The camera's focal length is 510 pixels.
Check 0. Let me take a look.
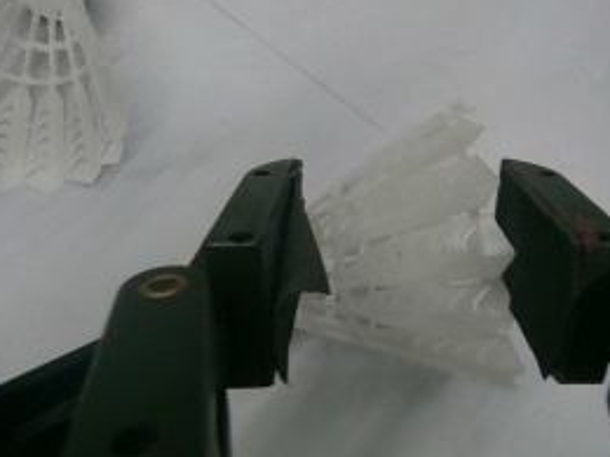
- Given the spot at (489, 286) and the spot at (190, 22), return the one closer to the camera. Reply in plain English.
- The spot at (489, 286).
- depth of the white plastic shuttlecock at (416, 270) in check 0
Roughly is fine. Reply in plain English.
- Looks like 90 millimetres.
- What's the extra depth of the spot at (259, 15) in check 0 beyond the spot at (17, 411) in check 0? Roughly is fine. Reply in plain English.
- I'd say 101 millimetres.
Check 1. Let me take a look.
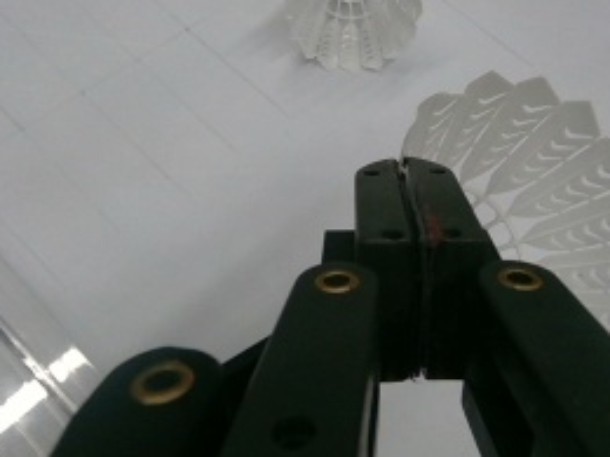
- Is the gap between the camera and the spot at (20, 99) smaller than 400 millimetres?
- yes
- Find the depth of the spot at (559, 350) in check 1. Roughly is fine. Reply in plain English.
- That's 60 millimetres.
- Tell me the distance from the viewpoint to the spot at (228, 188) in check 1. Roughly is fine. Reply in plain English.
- I'd estimate 230 millimetres.
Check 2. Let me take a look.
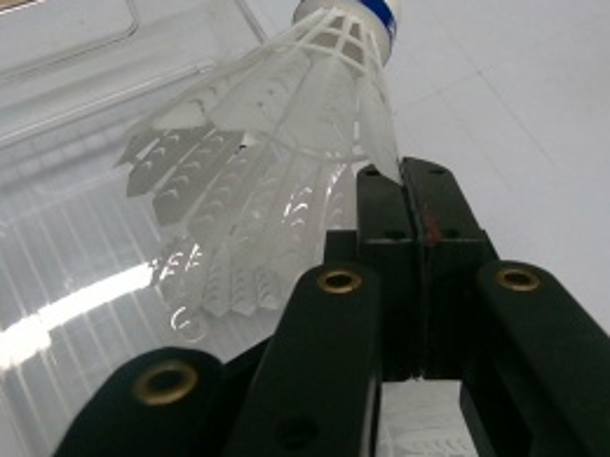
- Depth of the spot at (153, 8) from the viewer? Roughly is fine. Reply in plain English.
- I'd say 297 millimetres.
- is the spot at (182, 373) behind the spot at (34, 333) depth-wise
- no
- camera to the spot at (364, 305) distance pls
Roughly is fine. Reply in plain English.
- Around 74 millimetres.
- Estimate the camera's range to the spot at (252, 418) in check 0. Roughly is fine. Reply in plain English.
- Depth: 130 millimetres.
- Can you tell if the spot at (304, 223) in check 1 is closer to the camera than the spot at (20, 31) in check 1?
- yes
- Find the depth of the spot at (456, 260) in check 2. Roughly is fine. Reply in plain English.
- About 85 millimetres from the camera.
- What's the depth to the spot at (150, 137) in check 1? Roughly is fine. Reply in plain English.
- 240 millimetres or so.
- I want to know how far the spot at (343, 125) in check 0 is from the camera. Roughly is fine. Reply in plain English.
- About 157 millimetres.
